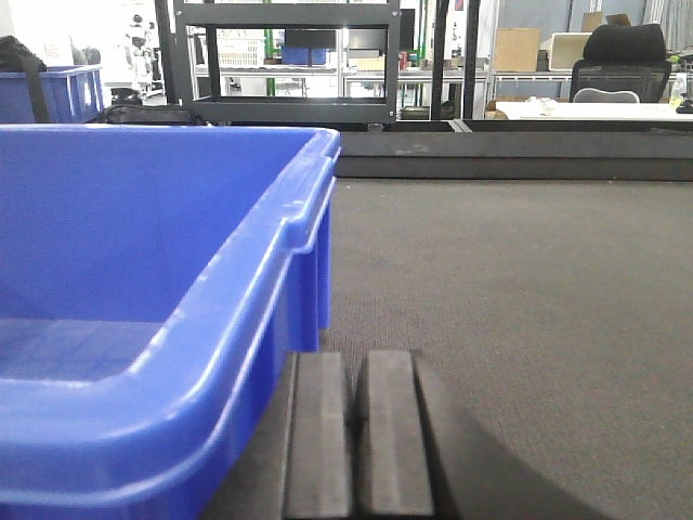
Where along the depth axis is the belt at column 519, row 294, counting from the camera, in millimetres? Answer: Close to 542 mm.
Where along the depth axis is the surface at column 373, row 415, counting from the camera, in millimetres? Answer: Close to 88 mm.
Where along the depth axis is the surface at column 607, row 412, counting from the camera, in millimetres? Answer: Close to 366 mm.
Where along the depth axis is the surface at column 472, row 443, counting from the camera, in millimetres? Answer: Close to 80 mm.
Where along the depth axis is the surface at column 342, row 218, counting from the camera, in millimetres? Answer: Close to 781 mm.
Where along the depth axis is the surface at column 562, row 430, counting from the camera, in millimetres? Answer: Close to 349 mm.
